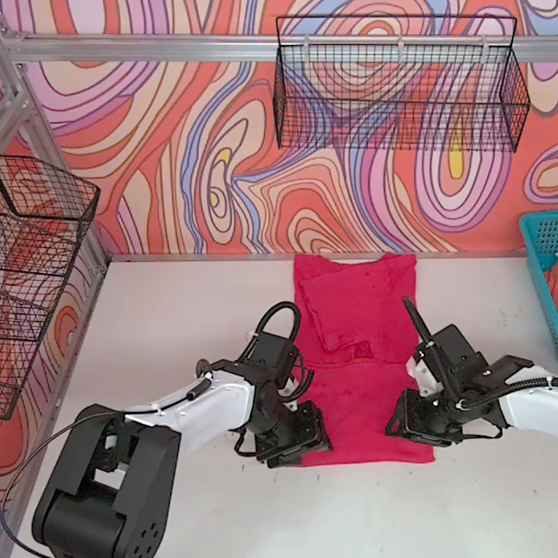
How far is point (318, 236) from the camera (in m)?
1.248
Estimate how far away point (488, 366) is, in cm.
71.8
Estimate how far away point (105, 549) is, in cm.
46.8
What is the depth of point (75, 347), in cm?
113.8
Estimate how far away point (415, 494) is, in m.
0.912
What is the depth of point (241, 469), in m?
0.927
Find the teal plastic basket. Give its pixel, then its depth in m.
(543, 237), 1.206 m
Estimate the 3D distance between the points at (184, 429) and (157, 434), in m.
0.054
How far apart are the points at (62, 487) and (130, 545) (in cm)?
7.7
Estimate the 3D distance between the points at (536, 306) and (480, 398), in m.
0.528
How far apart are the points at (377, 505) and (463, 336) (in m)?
0.316
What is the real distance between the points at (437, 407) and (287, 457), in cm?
23.1
